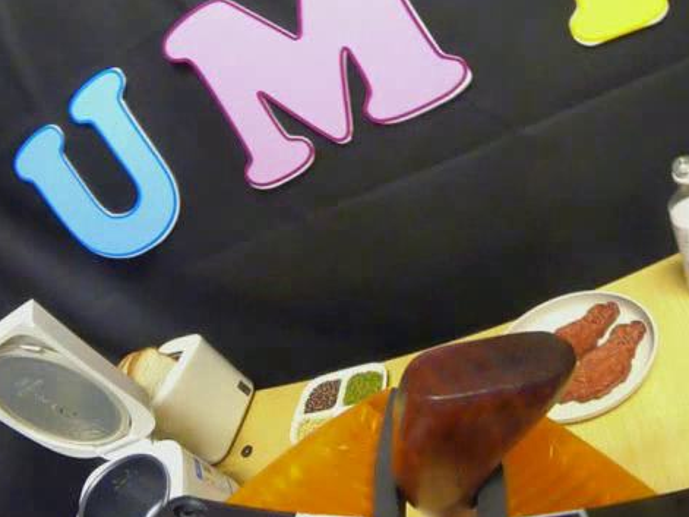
1. What's the camera depth reading for the spot at pixel (247, 211), in mm? Roughly is fine.
703mm
2. What's the camera depth reading for the spot at pixel (228, 346), in mm? Roughly is fine.
864mm
3. What's the camera depth reading for the spot at pixel (610, 356), in mm? Roughly is fine.
447mm
4. What's the camera depth reading for the spot at pixel (224, 378), in mm? Roughly is fine.
769mm
5. What's the camera depth reading for the spot at pixel (243, 12), in mm? Roughly is fine.
543mm
6. What's the camera depth reading for the spot at pixel (616, 306), in mm? Roughly is fine.
495mm
7. From this vantage point, how far off is the spot at pixel (479, 91), in mm? Roughly is fine.
557mm
